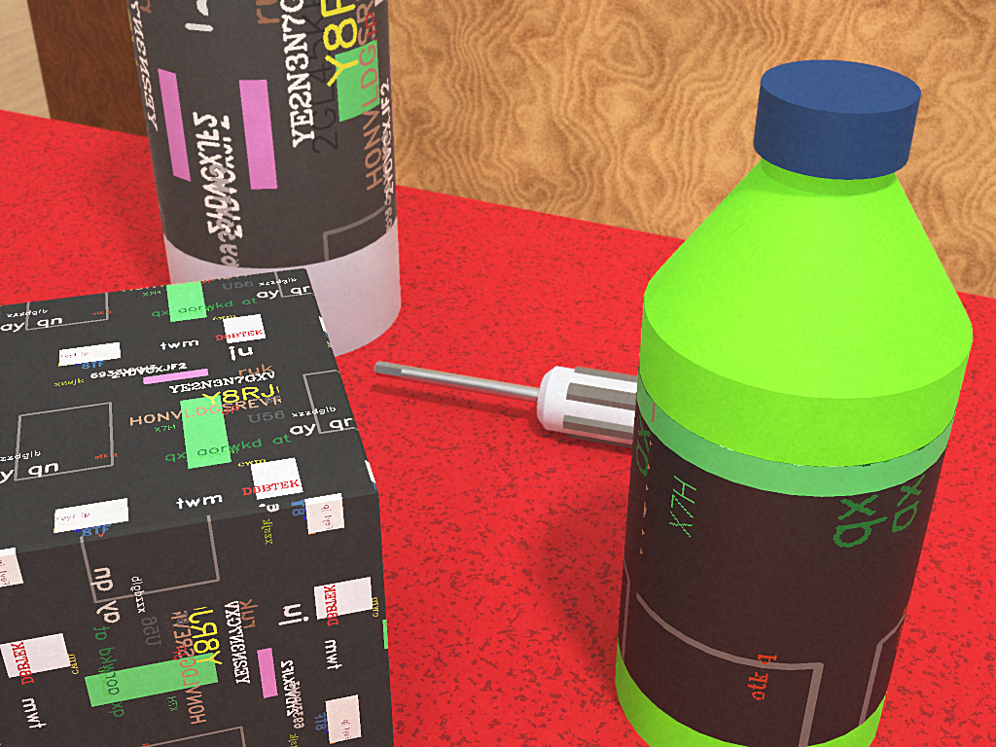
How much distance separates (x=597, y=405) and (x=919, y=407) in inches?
6.64

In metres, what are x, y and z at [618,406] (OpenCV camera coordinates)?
(0.039, 0.011, 0.402)

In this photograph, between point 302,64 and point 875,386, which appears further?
point 302,64

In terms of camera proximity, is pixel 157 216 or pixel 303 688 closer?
pixel 303 688

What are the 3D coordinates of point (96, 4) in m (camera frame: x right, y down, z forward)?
(-0.599, -0.551, 1.858)

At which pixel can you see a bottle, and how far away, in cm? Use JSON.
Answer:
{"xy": [789, 431], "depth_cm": 24.2}

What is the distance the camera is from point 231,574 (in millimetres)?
241

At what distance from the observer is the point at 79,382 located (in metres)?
0.271

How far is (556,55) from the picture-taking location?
2.409 feet

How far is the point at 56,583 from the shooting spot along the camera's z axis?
0.231 meters

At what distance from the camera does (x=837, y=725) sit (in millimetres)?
290

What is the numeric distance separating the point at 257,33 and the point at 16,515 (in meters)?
0.208

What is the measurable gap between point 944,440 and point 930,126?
45.4cm

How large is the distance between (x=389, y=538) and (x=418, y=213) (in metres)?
0.227

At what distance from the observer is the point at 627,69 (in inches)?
28.36

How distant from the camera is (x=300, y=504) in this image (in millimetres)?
237

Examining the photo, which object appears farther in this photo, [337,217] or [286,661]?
[337,217]

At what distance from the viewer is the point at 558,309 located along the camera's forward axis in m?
0.493
